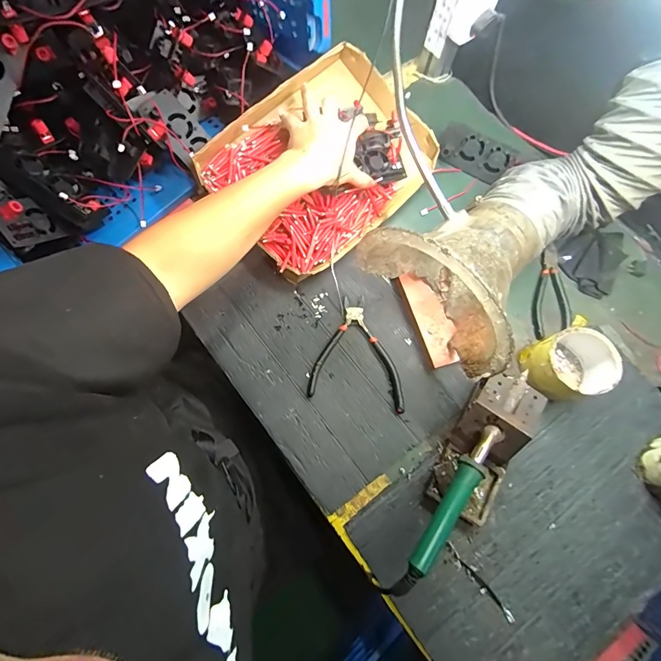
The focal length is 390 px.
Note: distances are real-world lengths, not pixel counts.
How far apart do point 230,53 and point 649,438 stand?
2.656ft

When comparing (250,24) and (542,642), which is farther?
(250,24)

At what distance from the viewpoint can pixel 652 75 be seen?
445 millimetres

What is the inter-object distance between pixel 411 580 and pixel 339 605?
26.8 centimetres

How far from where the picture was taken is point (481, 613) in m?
0.466

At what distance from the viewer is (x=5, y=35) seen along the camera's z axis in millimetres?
422

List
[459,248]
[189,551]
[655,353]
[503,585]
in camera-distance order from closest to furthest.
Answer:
[189,551] < [459,248] < [503,585] < [655,353]

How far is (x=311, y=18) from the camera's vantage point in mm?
550

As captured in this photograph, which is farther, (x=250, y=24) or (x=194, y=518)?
(x=250, y=24)

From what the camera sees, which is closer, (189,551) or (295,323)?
(189,551)

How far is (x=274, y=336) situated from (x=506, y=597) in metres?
0.413

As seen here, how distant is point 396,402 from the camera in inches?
20.65

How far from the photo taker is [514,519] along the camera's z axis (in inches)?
19.64

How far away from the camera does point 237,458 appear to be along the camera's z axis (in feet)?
1.753

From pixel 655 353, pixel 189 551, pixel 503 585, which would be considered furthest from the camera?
pixel 655 353

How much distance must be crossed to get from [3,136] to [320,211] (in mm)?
418

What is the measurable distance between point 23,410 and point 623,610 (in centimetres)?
61.3

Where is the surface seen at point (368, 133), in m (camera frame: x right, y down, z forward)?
(0.054, -0.285, 0.563)

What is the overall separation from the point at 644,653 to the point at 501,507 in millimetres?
736

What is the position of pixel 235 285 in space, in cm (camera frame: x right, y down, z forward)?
(-13.9, -6.5, 56.1)

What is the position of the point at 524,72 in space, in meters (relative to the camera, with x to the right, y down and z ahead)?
(0.297, -0.398, 0.609)

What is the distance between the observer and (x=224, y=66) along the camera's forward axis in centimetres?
58.6

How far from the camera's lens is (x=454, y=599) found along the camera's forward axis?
472 millimetres
